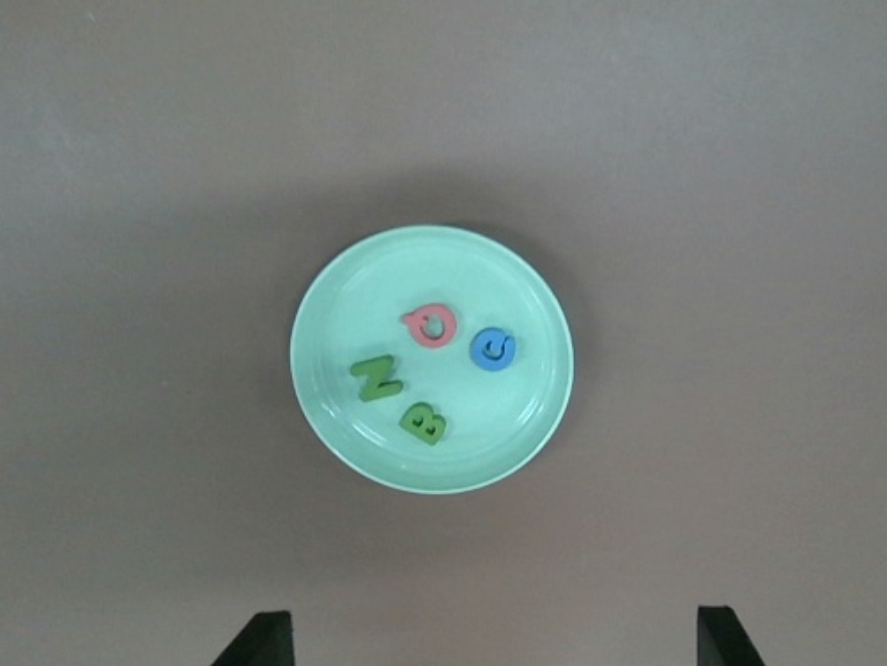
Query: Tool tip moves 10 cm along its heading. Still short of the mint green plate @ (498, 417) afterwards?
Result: Yes.
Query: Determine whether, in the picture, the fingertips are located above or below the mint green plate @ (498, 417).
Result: Below.
